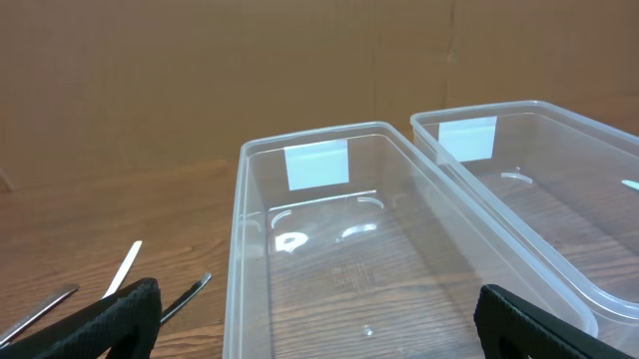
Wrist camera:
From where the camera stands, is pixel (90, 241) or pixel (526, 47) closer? Pixel (90, 241).
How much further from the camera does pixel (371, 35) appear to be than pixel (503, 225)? 318 mm.
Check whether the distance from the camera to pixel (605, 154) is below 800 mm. Yes.
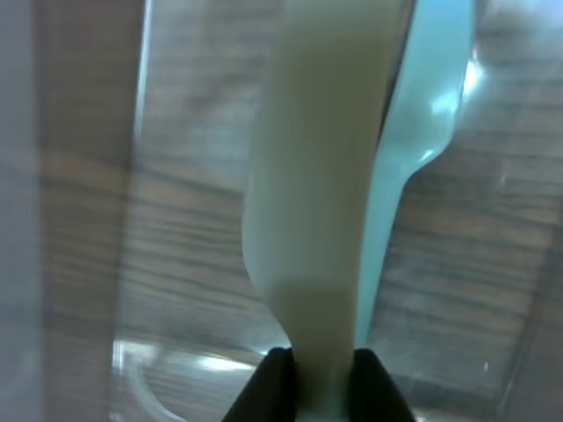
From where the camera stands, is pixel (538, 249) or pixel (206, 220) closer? Pixel (538, 249).
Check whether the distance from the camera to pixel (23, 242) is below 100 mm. No.
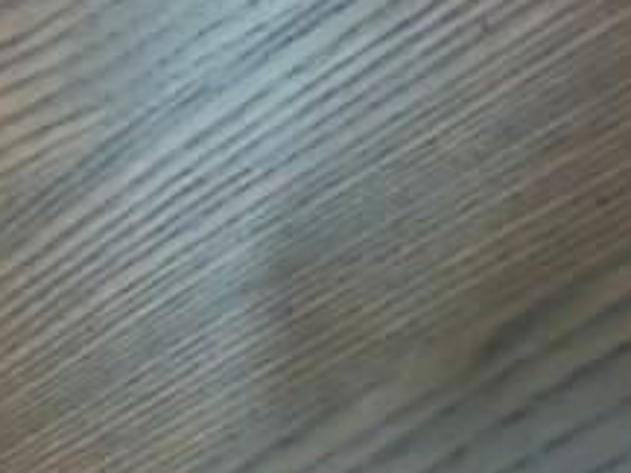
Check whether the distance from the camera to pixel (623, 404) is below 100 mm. No.
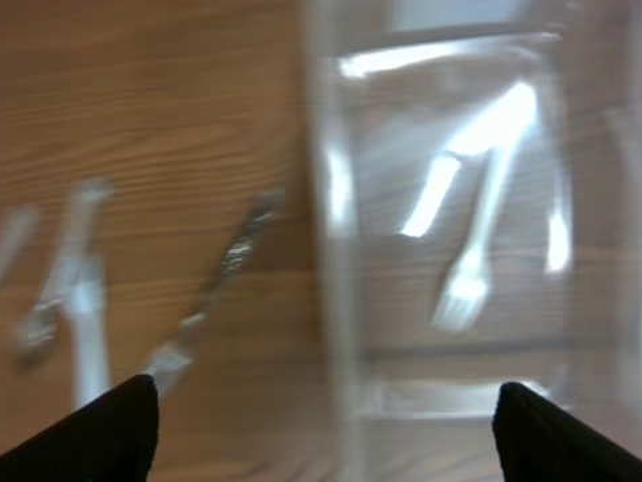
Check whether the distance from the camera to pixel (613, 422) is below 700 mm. Yes.
